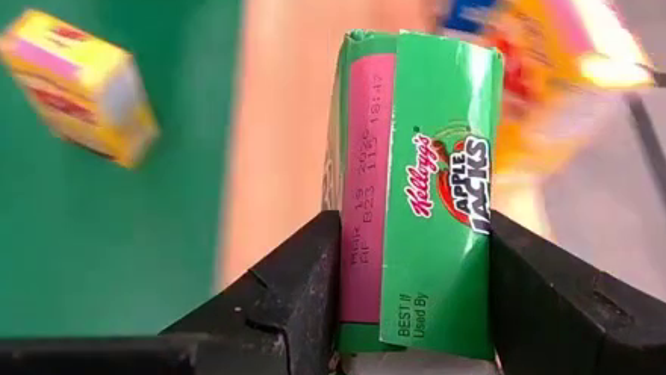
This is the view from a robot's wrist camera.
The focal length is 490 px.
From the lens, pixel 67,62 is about 34.4 cm away.
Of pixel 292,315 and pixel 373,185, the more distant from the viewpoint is pixel 373,185.
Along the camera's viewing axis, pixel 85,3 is 52.8 cm out.
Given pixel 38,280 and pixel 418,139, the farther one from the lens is pixel 38,280.
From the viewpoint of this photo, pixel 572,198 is 145.1 cm away.
